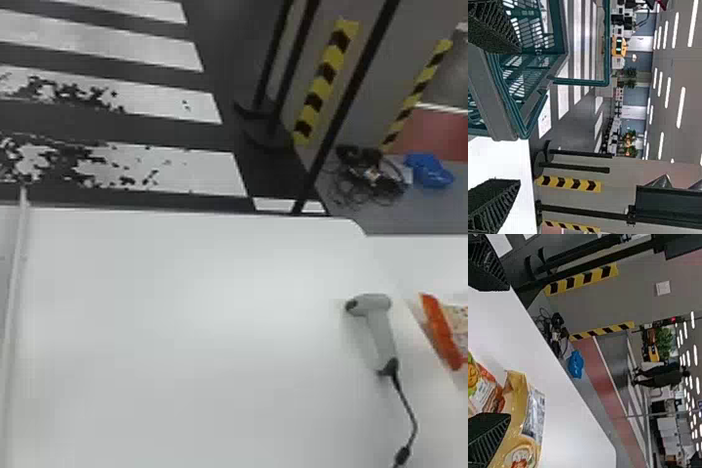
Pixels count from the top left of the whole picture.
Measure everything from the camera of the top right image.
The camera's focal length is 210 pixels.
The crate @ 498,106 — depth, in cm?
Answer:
25.9
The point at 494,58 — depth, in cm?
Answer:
23.2
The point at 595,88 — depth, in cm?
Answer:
650.3
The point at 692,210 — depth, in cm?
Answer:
159.5
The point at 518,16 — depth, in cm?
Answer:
49.2
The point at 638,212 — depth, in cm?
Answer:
167.6
